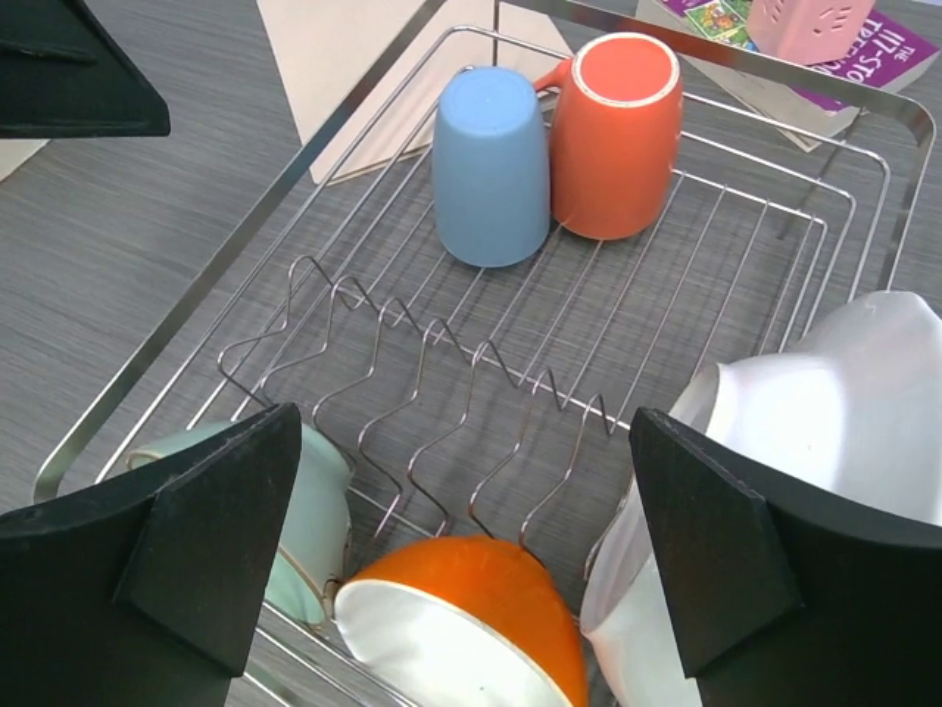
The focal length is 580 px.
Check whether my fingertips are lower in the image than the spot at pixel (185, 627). no
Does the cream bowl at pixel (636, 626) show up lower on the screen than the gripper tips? yes
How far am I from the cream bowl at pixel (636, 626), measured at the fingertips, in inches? roughly 3.5 inches
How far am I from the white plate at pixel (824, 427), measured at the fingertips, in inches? roughly 4.0 inches
